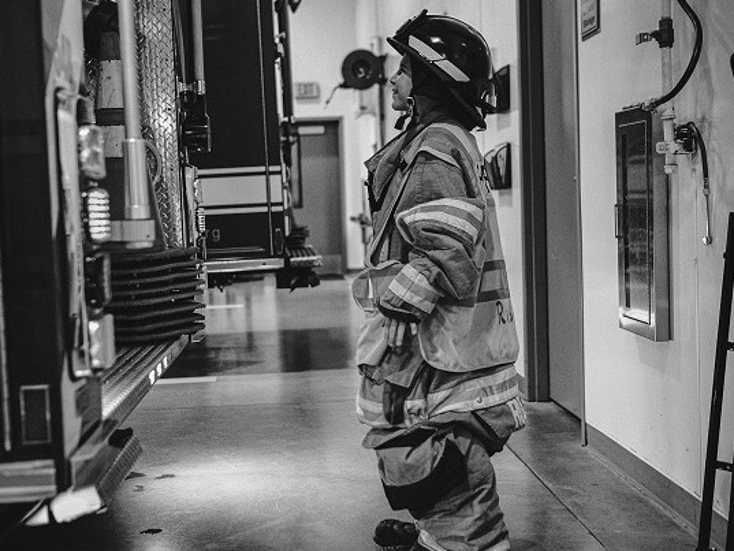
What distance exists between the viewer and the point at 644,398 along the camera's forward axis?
4.11 m

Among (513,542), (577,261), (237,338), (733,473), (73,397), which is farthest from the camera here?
(237,338)

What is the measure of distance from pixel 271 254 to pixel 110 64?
162 inches

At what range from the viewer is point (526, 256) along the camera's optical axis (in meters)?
5.98

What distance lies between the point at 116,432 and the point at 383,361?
106 centimetres

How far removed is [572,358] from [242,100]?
3387 millimetres

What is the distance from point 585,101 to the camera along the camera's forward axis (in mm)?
4789

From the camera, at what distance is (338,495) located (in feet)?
14.1

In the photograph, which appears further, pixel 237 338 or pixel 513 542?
pixel 237 338

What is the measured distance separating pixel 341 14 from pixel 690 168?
13.8 m

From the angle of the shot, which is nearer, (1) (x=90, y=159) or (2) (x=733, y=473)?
(1) (x=90, y=159)

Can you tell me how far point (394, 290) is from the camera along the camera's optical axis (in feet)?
10.0

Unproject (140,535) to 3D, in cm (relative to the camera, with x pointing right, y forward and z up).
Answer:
(-87, 382, -99)

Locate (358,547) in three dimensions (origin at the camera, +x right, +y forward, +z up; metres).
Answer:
(-0.03, 3.64, -0.98)

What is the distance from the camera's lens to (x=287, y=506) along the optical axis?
415 cm

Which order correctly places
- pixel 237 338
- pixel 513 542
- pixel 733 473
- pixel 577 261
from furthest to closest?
pixel 237 338 → pixel 577 261 → pixel 513 542 → pixel 733 473

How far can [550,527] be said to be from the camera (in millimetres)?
3799

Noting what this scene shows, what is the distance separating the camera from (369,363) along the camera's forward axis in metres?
3.23

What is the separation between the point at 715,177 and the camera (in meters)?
3.40

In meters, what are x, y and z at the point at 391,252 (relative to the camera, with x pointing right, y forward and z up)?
(0.08, 3.26, 0.08)

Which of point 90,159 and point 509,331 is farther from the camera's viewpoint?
point 509,331

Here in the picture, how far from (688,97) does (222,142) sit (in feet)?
15.4

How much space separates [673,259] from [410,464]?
4.39ft
